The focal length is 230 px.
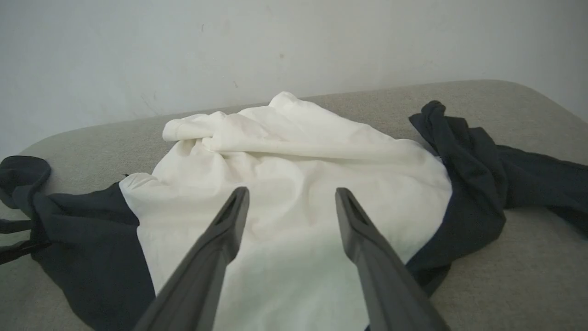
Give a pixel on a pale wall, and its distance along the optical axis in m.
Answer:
[275, 46], 0.483 m

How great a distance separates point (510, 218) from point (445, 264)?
81 mm

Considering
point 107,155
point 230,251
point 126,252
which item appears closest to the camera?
point 230,251

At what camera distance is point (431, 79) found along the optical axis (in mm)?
495

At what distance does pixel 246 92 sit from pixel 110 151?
312 millimetres

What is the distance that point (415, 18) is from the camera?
419mm

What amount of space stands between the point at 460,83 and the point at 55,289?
0.604 metres

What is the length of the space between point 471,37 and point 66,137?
0.866 m

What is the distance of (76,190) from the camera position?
0.297 meters

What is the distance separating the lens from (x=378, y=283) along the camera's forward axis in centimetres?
7.1

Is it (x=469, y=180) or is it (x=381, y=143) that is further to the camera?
(x=381, y=143)

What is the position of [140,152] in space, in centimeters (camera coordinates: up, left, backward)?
(1.8, 22.8, -34.3)

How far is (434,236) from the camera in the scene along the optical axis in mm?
168

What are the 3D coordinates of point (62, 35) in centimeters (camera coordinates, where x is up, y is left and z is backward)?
(30.2, 53.4, -50.2)

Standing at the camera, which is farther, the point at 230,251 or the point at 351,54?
the point at 351,54

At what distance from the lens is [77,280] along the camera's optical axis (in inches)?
7.91

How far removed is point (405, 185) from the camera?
0.203m

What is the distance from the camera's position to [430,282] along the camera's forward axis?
0.155m
